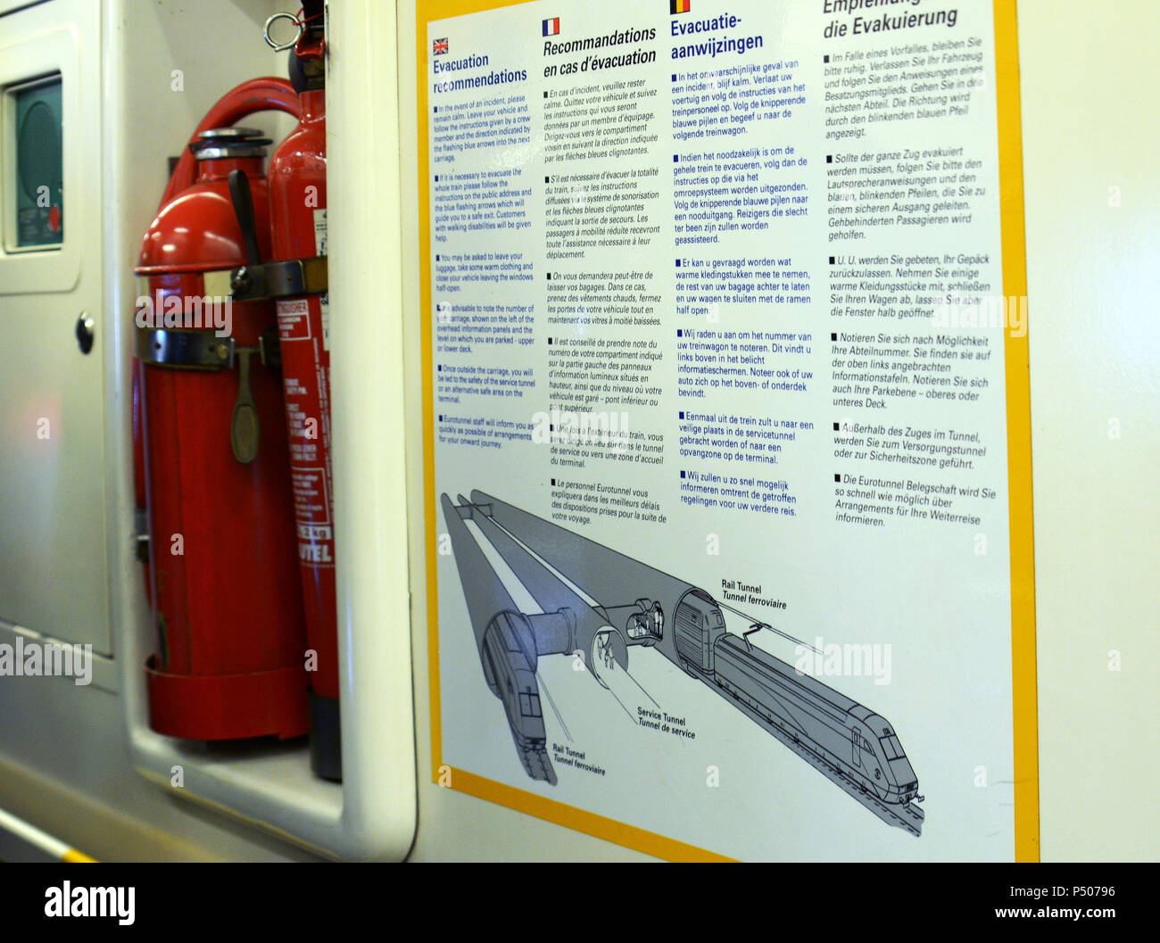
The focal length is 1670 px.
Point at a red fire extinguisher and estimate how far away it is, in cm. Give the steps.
Position in the image: (304, 375)
Opposite edges: (298, 21), (321, 775)
Size in pixels = √((321 − 298)² + (775 − 21)²) = 754 px
Physical size ≈ 63.0 cm
Distance from the camera = focal length × physical size / size in pixels = 1670 × 63.0 / 754 = 139.5 cm
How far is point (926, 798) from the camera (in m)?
1.114
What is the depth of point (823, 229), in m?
1.131
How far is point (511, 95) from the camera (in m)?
1.274
